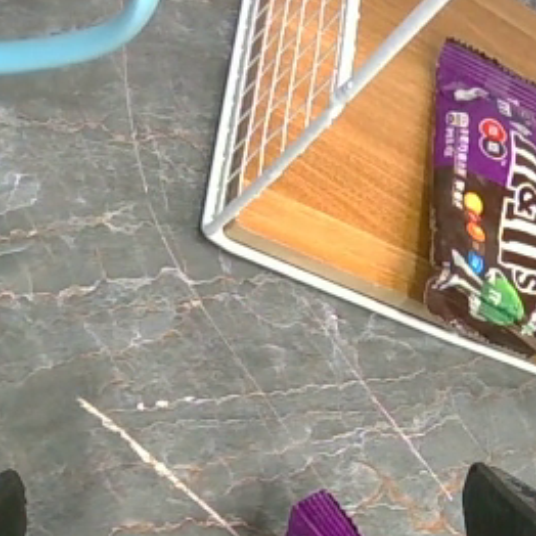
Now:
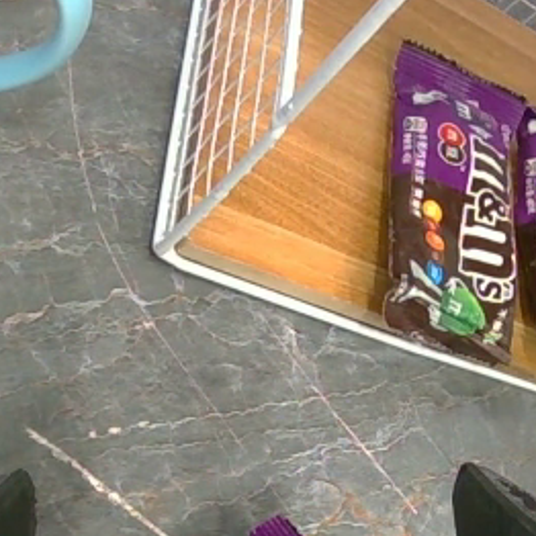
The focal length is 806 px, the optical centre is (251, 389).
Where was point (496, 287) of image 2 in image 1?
[534, 279]
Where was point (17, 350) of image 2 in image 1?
[70, 322]
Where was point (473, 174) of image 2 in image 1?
[514, 169]
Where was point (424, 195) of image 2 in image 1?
[465, 187]
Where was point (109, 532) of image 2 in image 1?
[155, 502]
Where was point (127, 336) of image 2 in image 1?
[175, 313]
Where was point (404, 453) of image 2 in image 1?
[440, 440]
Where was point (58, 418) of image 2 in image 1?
[107, 389]
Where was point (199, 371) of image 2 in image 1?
[244, 350]
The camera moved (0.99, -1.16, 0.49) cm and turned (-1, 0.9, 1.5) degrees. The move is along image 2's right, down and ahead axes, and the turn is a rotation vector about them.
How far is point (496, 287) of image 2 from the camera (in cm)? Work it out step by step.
Match in image 1: (534, 279)
Lens distortion: small
Corrected for the turn = (534, 279) rotated by (1, -0.9, -1.5) degrees = (517, 258)
Shift in y = 258 - 287 = -29 px
Pixels from centre = 258 - 389 = -131 px
Depth = (focal length · move down - pixels from centre · move ahead) / shift = (806 · (-1.16) - (-131) · 0.49) / (-29) = (-934.96 - (-64.19)) / (-29) = -870.77 / (-29) = 30.0 cm
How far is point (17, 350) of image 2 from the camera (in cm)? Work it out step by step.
Match in image 1: (70, 322)
Lens distortion: small
Corrected for the turn = (70, 322) rotated by (1, -0.9, -1.5) degrees = (54, 312)
Shift in y = 312 - 350 = -38 px
Pixels from centre = 312 - 389 = -77 px
Depth = (focal length · move down - pixels from centre · move ahead) / shift = (806 · (-1.16) - (-77) · 0.49) / (-38) = (-934.96 - (-37.73)) / (-38) = -897.23 / (-38) = 23.6 cm
